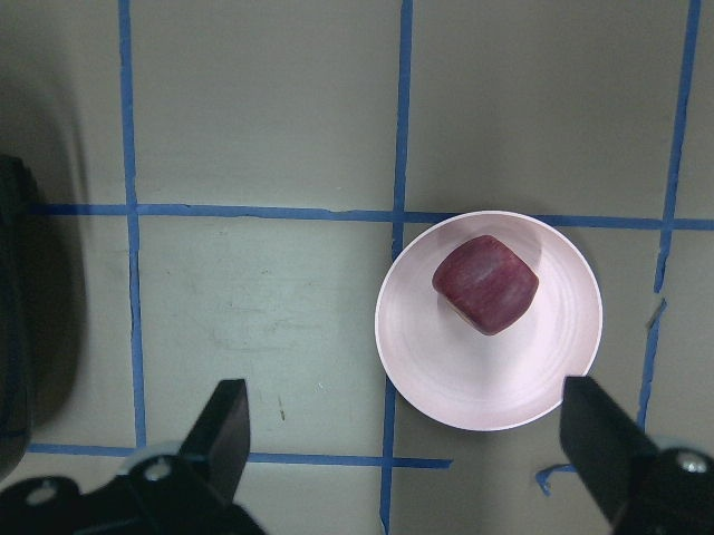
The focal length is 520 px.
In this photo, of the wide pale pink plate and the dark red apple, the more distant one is the wide pale pink plate.
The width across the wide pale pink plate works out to 19.8 centimeters.
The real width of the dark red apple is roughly 7.3 centimeters.
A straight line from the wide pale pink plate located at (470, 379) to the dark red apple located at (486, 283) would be 12.7 centimeters long.
